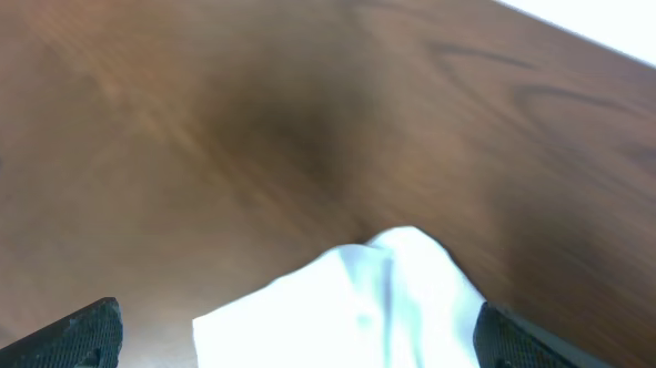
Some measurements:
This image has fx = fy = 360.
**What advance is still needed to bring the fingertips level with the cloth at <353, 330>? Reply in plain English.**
The forward offset of the cloth at <353, 330> from the gripper's fingertips along the gripper's axis is 4.7 in.

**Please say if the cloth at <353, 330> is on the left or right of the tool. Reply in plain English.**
With respect to the fingers, the cloth at <353, 330> is located on the right.

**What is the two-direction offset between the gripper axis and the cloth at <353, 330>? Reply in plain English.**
Aligning the claw with the cloth at <353, 330> in the gripper's own frame takes 1.5 in right and 4.7 in down.

